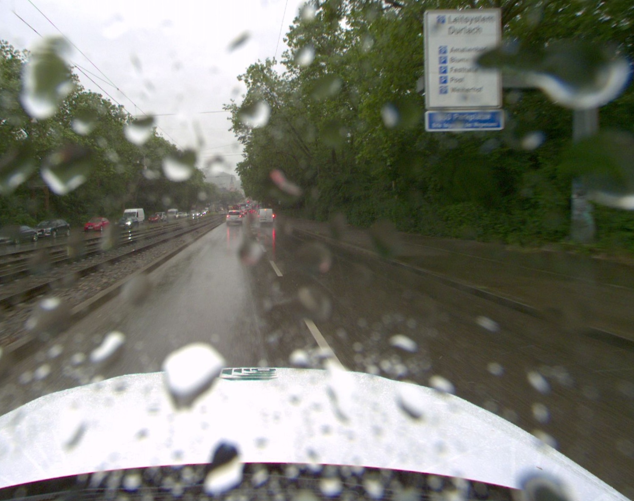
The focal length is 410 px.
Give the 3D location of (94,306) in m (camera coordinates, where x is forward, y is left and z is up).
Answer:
(6.08, 3.51, -0.90)

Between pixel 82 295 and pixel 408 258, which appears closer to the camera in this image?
pixel 82 295

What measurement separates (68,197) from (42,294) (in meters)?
44.1

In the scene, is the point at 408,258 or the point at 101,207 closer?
the point at 408,258

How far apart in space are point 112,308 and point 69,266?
5.85 meters

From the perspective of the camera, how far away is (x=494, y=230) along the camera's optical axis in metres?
15.3

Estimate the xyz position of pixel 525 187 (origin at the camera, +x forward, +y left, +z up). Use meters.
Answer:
(14.33, -6.27, 2.02)

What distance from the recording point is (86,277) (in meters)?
8.62

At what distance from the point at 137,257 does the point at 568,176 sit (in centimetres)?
1319

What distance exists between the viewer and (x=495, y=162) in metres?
13.8

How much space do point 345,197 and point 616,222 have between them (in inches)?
1062

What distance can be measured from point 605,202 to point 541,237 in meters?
2.31

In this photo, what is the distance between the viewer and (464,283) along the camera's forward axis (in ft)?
28.2

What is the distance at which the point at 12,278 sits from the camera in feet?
27.2

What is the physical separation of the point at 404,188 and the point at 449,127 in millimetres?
12288

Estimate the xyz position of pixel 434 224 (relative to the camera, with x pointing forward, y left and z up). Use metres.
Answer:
(19.51, -4.91, 1.21)

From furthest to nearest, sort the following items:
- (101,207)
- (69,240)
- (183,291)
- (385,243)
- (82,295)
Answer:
(101,207) > (69,240) > (385,243) > (183,291) > (82,295)

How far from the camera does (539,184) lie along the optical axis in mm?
13602

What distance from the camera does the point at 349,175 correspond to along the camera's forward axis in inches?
1318

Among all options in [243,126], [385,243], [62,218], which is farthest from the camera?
[62,218]

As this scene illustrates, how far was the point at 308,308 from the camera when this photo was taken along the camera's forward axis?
653 cm

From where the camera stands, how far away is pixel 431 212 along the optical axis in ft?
64.4

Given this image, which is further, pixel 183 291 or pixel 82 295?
pixel 183 291
